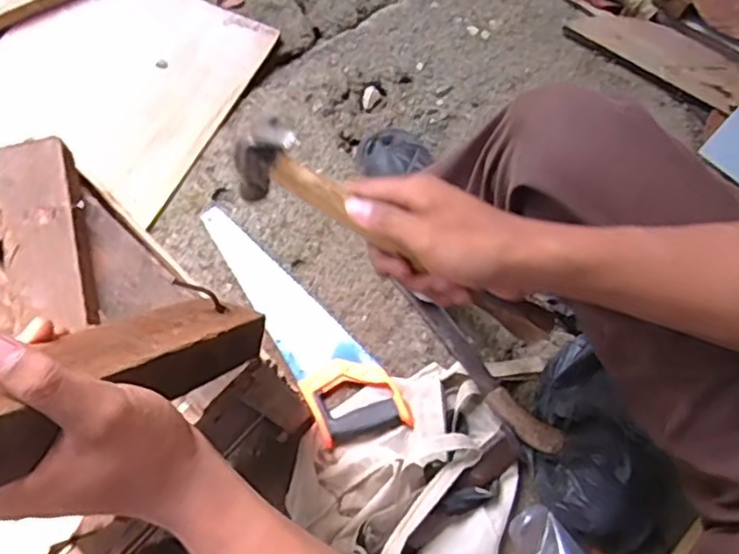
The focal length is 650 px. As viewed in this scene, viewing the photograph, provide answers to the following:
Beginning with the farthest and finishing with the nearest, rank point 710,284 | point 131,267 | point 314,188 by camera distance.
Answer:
1. point 131,267
2. point 314,188
3. point 710,284

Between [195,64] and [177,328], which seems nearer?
[177,328]

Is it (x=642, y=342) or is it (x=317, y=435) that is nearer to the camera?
(x=642, y=342)

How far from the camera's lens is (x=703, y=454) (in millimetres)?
475

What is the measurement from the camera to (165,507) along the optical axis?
319 mm

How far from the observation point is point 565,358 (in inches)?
35.16

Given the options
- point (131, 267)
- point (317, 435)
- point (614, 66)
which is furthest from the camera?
point (614, 66)

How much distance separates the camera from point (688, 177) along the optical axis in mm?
436

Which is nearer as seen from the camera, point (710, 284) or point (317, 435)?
point (710, 284)

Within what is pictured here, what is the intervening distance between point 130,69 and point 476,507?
854mm

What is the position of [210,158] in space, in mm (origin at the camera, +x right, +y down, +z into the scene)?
(-248, -186, 1033)

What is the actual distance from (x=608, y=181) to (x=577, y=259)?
0.282 feet

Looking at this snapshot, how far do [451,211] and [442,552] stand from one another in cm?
58.0

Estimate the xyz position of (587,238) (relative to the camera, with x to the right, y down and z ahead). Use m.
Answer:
(0.136, -0.024, 0.399)

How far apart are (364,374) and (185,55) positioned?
2.014 feet

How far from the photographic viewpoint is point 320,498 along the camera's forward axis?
86.4 centimetres

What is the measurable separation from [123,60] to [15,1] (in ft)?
0.671

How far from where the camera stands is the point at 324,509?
858 millimetres

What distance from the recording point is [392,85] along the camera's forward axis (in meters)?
1.093

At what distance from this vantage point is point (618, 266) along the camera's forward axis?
0.392 meters

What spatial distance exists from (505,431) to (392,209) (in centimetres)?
53.2

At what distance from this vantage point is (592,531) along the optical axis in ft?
2.579

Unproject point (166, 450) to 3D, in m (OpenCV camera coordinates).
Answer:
(-0.096, 0.082, 0.312)
